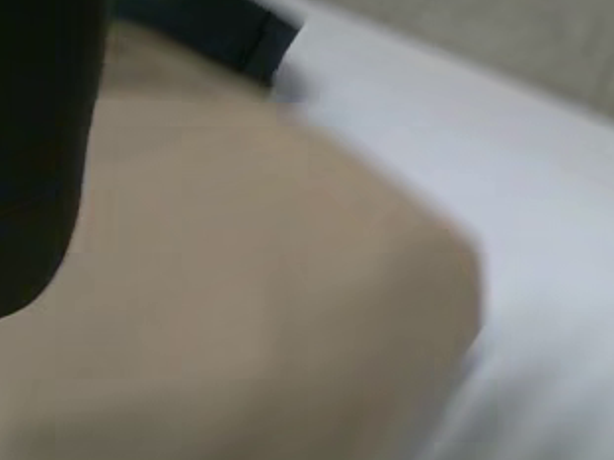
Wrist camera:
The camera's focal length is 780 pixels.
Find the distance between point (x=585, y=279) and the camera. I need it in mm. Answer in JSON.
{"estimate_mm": 361}
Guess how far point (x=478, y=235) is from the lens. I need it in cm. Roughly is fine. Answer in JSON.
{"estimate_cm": 38}
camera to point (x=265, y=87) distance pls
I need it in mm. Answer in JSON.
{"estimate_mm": 465}
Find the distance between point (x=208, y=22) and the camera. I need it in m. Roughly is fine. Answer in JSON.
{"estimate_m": 0.43}
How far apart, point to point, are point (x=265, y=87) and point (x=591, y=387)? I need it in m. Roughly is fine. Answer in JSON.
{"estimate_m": 0.26}
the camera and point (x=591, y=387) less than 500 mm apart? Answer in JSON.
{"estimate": true}
